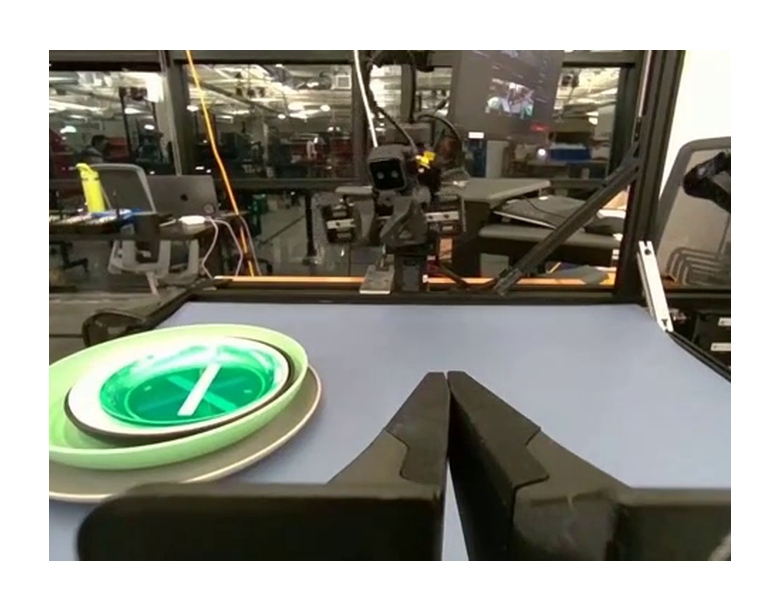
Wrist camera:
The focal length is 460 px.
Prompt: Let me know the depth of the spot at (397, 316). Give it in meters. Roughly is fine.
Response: 0.71 meters

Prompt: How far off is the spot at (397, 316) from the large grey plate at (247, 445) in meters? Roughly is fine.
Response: 0.38 meters

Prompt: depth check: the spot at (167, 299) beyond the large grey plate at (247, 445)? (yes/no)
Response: yes

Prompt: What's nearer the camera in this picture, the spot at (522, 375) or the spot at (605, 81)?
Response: the spot at (522, 375)

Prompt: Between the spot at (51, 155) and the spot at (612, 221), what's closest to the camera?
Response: the spot at (612, 221)

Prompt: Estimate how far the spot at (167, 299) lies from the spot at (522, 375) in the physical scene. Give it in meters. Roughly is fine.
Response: 0.56 meters

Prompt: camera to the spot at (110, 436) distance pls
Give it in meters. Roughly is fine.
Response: 0.35 meters

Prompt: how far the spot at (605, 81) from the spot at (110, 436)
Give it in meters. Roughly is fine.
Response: 3.99 meters

